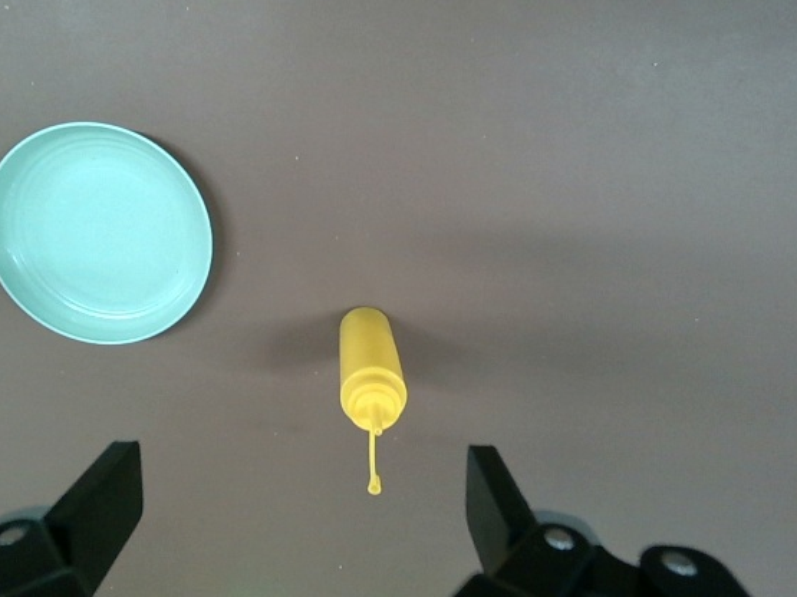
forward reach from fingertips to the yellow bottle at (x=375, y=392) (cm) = 21.1
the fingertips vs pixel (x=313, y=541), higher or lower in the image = higher
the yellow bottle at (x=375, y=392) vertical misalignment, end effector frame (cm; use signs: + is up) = -5.9
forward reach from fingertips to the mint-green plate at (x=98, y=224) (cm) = 34.3
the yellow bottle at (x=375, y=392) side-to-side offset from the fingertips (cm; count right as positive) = 3.3
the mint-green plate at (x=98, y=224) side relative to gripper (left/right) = left
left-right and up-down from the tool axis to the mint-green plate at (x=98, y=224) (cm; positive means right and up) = (-20.8, 4.8)
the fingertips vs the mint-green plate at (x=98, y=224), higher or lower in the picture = lower
